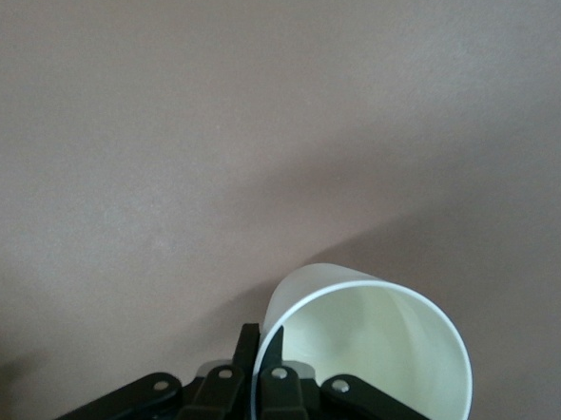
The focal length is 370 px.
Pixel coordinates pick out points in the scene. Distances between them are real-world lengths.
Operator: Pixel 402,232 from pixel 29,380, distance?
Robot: approx. 26.1 cm
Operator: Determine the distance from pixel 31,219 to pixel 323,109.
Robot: approx. 19.7 cm
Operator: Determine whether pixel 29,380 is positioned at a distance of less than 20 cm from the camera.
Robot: no
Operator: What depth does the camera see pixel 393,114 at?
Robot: approx. 23.4 cm
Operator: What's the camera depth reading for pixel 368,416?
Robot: approx. 9.6 cm
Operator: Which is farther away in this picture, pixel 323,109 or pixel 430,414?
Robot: pixel 323,109
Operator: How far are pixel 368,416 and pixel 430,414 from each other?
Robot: approx. 6.0 cm
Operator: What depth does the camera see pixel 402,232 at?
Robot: approx. 23.8 cm
